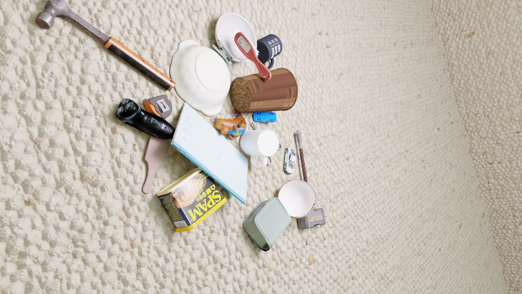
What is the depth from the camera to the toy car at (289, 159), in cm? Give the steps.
Edges: (291, 147), (288, 174)
Actual size across the view ~ 8.8 cm
Size in pixels = sqrt((291 - 288)**2 + (174 - 147)**2) = 27 px
Focal length ~ 370 px
Depth = focal length * actual size / size in pixels = 370 * 8.8 / 27 = 120.6 cm
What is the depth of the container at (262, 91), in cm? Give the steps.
Edges: (229, 92), (298, 88)
Actual size across the view ~ 20.3 cm
Size in pixels = sqrt((298 - 229)**2 + (92 - 88)**2) = 69 px
Depth = focal length * actual size / size in pixels = 370 * 20.3 / 69 = 108.9 cm
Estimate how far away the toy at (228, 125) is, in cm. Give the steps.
Edges: (216, 128), (243, 117)
Actual size across the view ~ 8.3 cm
Size in pixels = sqrt((243 - 216)**2 + (128 - 117)**2) = 29 px
Depth = focal length * actual size / size in pixels = 370 * 8.3 / 29 = 105.9 cm
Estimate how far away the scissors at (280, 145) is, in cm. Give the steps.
Edges: (252, 121), (270, 164)
Actual size across the view ~ 14.5 cm
Size in pixels = sqrt((270 - 252)**2 + (164 - 121)**2) = 47 px
Depth = focal length * actual size / size in pixels = 370 * 14.5 / 47 = 114.1 cm
